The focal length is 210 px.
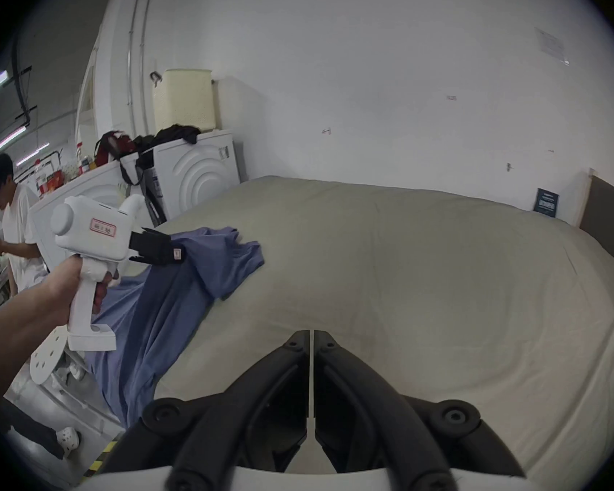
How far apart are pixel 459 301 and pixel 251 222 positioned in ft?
1.942

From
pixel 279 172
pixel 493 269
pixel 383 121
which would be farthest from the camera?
pixel 279 172

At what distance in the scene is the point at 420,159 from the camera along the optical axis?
0.846m

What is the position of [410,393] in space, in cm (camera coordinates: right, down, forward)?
(12.6, 18.4, 18.9)

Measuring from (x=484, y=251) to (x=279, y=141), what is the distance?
3.865 ft

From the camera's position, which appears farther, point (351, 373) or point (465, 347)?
point (465, 347)

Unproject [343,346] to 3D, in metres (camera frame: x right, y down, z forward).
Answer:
(0.050, 0.143, 0.265)

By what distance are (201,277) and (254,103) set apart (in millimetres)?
1216

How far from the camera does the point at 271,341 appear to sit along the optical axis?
0.925 ft

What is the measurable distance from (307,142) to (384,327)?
1.073 metres

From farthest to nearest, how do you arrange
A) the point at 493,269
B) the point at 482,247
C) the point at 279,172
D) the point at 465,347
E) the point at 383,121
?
the point at 279,172
the point at 383,121
the point at 482,247
the point at 493,269
the point at 465,347

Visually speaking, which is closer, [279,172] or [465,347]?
[465,347]

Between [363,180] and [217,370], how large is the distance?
3.433ft

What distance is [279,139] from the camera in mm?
1147

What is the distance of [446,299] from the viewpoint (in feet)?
0.991

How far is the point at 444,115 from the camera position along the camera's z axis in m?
0.680

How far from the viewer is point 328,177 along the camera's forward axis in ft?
3.690

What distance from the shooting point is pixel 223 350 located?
0.887 feet

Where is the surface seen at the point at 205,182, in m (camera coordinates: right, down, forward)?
(-0.575, -0.352, 1.042)

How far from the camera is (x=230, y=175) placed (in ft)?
3.952

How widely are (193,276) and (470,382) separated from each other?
478mm

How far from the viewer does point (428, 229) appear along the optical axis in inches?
20.28

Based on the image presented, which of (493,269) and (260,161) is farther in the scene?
(260,161)
